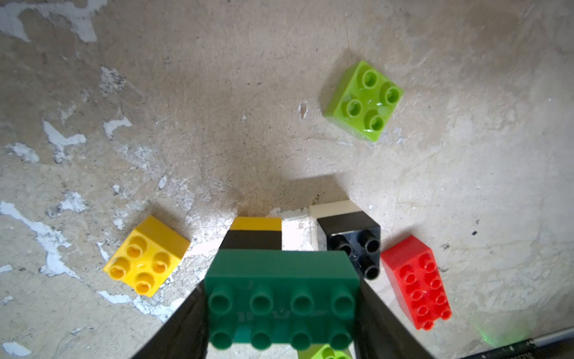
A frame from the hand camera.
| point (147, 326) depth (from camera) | 152 millimeters |
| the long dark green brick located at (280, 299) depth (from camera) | 80 millimeters |
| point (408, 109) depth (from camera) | 140 millimeters |
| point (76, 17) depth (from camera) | 105 millimeters |
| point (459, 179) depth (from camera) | 158 millimeters |
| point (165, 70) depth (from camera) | 115 millimeters |
